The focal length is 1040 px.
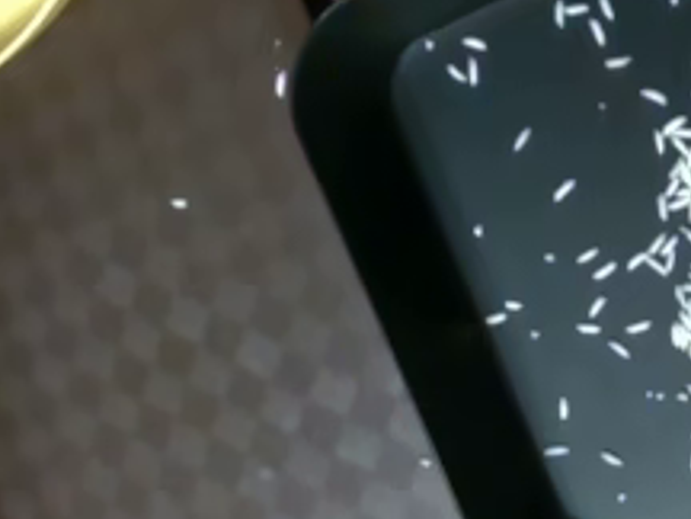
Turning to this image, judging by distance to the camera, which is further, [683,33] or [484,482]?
[484,482]

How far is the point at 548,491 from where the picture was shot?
282mm

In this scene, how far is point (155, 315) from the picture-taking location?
0.32m

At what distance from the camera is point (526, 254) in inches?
10.68

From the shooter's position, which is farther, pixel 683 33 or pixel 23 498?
pixel 23 498

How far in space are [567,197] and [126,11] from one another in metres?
0.14

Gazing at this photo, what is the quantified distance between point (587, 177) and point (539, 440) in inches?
2.90

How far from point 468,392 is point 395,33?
3.78 inches

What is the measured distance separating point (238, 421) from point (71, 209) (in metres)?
0.08

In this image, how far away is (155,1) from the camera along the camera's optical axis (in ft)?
0.99

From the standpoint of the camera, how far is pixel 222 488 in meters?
0.32

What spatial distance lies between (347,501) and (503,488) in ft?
0.17

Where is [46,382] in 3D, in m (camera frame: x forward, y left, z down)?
(0.341, 0.092, 0.038)

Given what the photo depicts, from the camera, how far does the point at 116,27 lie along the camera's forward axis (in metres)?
0.31

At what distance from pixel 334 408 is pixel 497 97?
0.331ft

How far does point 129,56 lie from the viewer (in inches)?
12.10

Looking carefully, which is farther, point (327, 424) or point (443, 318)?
point (327, 424)

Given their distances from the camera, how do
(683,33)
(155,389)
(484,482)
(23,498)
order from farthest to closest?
(23,498), (155,389), (484,482), (683,33)

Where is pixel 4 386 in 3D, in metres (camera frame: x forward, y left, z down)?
(0.348, 0.107, 0.040)

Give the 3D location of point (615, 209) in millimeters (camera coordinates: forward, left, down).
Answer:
(260, -69, -13)

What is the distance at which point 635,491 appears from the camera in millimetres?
272

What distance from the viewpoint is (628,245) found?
0.852 ft

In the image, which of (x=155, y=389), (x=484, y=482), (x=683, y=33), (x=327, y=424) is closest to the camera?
(x=683, y=33)
